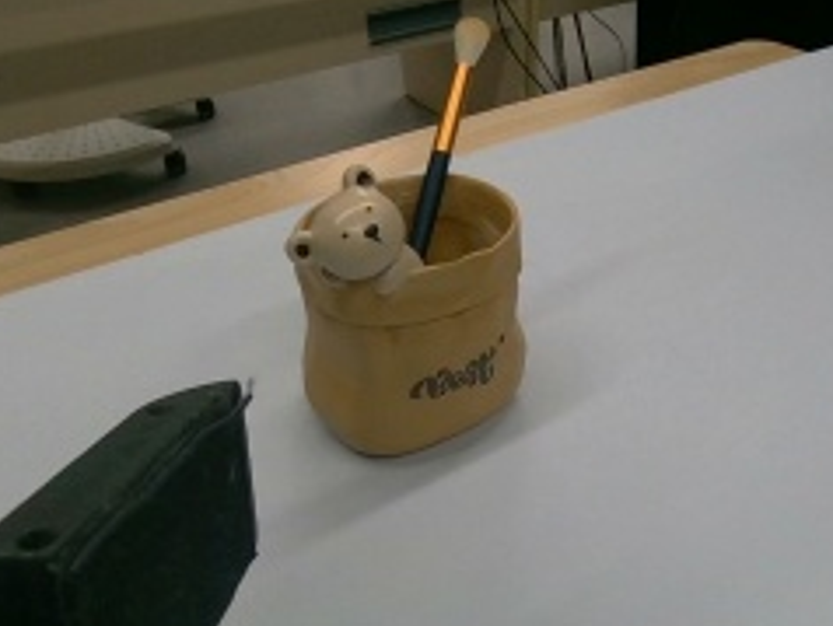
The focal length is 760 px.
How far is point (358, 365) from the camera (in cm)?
25.4
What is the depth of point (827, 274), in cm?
37.1
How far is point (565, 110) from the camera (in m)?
0.585
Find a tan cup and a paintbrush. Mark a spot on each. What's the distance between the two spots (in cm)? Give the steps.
Tan cup: at (414, 351), depth ≈ 25.2 cm
Paintbrush: at (470, 33), depth ≈ 28.3 cm
Offset across the image ≈ 12.1 cm
Depth offset = 28.3 − 25.2 = 3.1 cm
Distance = √(offset across the image² + depth offset²) = √(12.1² + 3.1²) = 12.5 cm
